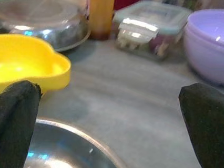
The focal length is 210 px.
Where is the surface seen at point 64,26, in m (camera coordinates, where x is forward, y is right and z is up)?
(0.304, -0.070, 0.084)

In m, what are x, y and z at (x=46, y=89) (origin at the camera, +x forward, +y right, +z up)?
(0.190, -0.060, -0.004)

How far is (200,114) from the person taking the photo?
0.085 m

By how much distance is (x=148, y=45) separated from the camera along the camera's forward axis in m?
0.342

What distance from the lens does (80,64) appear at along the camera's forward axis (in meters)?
0.303

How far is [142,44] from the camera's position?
34.5 centimetres

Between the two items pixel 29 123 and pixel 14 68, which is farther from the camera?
pixel 14 68

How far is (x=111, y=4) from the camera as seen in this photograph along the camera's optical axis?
0.366 meters

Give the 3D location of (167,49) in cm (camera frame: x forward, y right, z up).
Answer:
(34.1, 8.6, 5.5)

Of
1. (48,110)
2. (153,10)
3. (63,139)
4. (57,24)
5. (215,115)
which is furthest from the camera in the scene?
(153,10)

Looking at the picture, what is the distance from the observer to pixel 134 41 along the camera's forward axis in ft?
1.137

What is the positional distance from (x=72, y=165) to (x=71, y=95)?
4.05 inches

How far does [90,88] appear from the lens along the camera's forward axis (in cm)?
25.9

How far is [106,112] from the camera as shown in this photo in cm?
22.7

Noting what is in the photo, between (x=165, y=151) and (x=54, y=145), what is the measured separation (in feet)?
0.318

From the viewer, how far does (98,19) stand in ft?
1.225

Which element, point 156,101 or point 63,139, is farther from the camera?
point 156,101

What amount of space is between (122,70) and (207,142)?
0.738ft

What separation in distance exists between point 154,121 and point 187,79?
0.337 ft

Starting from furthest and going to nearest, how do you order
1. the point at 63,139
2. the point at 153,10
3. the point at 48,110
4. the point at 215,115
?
the point at 153,10 > the point at 48,110 > the point at 63,139 > the point at 215,115

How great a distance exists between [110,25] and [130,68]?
121mm

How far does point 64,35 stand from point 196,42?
0.593 feet
